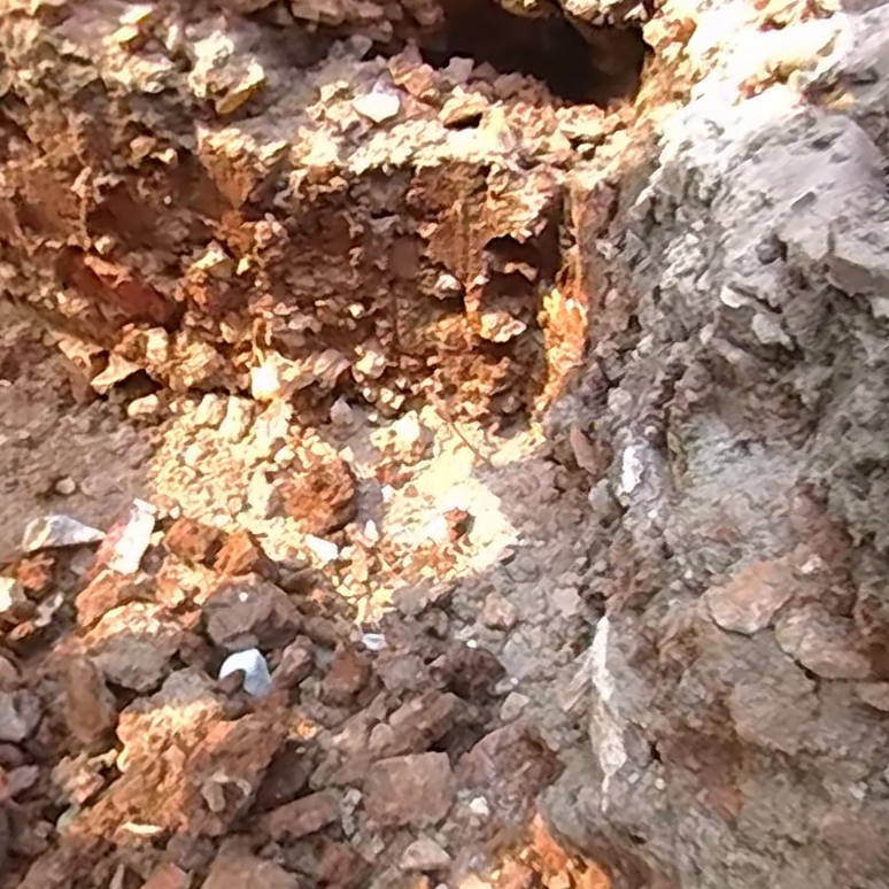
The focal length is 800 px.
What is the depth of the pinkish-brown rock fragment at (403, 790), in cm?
51.9
